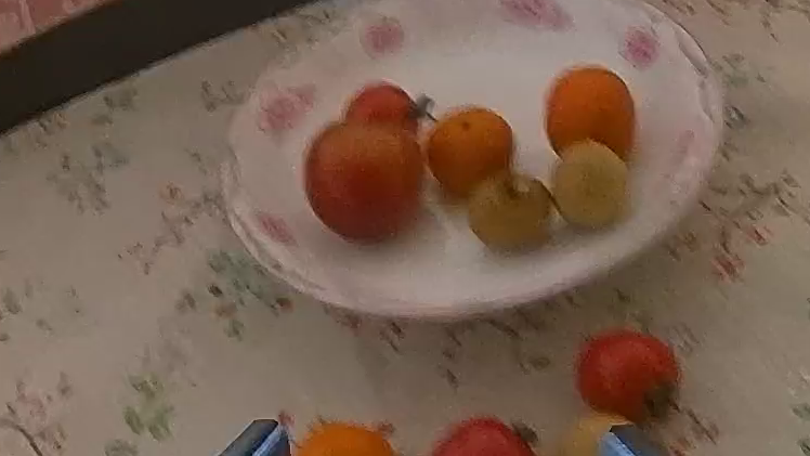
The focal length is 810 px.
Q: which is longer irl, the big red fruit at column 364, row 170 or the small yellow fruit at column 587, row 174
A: big red fruit
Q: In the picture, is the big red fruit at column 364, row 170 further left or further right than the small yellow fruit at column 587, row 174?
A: left
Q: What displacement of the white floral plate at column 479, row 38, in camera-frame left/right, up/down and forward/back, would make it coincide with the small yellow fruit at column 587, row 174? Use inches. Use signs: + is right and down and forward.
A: [1.2, 2.7, -3.4]
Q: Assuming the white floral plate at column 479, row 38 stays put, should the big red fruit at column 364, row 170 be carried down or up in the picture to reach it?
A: up
